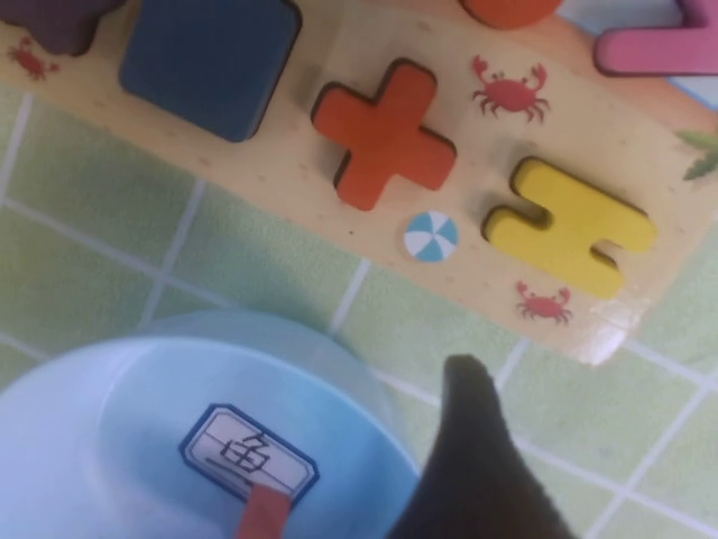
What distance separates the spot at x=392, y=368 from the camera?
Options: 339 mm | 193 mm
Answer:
193 mm
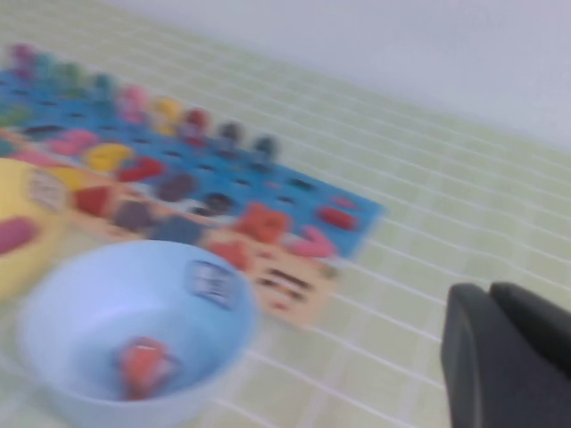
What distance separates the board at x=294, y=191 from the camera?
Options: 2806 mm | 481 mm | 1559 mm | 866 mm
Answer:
481 mm
